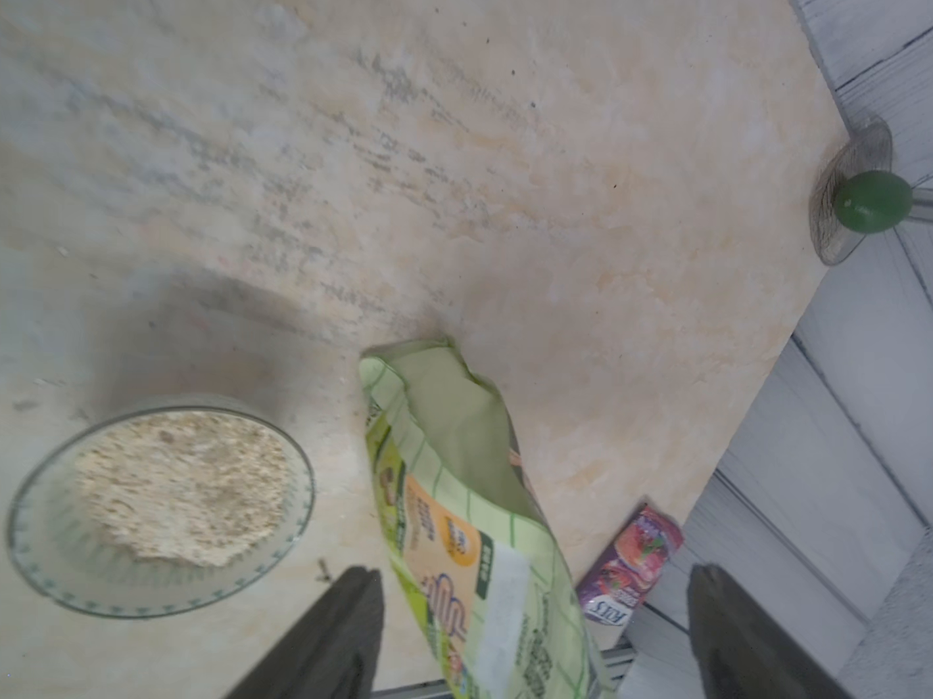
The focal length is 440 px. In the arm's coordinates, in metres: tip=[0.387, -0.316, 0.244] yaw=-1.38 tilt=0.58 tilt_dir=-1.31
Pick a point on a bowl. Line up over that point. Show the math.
Bowl: at (66, 555)
Where the gripper would land: (317, 279)
Gap right in the picture ~ -0.136 m
Gap up in the picture ~ -0.091 m
Picture right, in the arm's axes = (cos(yaw), sin(yaw)) = (cos(-1.38), sin(-1.38)) = (0.190, -0.982)
Picture up, in the arm's axes = (-sin(yaw), cos(yaw)) = (0.982, 0.190)
Move = gap right * picture right + gap up * picture up = -0.136 * (0.190, -0.982) + (-0.091) * (0.982, 0.190) = (-0.115, 0.116) m
Goal = tip + move = (0.387, -0.316) + (-0.115, 0.116) = (0.272, -0.200) m
Length of the move = sqrt((-0.115)**2 + 0.116**2) = 0.163 m
Lined up already (within 0.02 m)? 0.163 >= 0.02, so no
